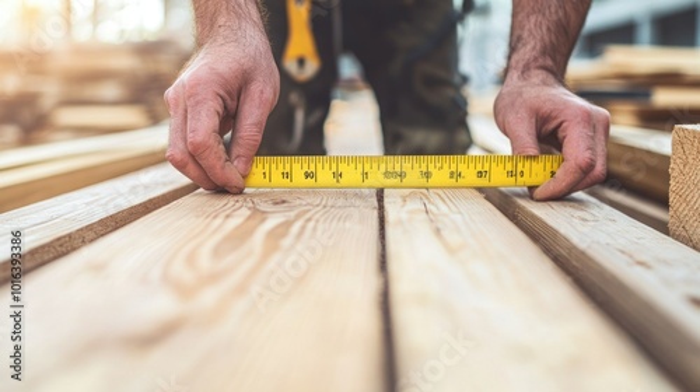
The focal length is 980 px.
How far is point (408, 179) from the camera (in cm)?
82.5
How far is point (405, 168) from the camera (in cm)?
82.9
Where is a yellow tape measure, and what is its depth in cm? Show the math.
Pixel: (402, 172)
Edge pixels: (248, 175), (556, 170)
Span in the image = √((556 - 248)² + (175 - 170)²) = 308 px
Actual span ≈ 26.0 cm
Depth = focal length · actual span / span in the image = 980 · 26.0 / 308 = 82.7 cm
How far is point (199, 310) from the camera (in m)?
0.563
